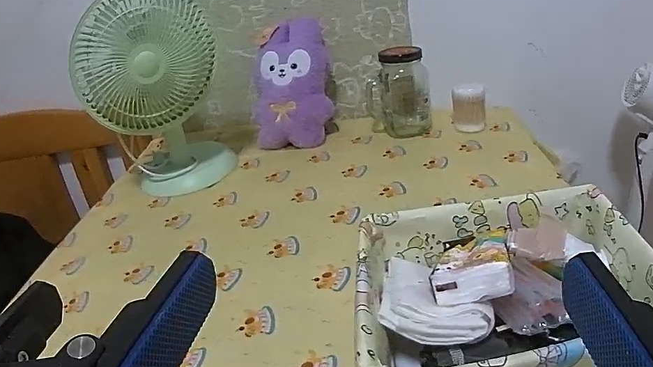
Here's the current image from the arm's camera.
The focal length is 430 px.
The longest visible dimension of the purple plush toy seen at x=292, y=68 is 223 mm.
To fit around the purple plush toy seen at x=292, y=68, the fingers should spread 120 mm.
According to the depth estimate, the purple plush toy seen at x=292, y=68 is 702 mm from the camera.
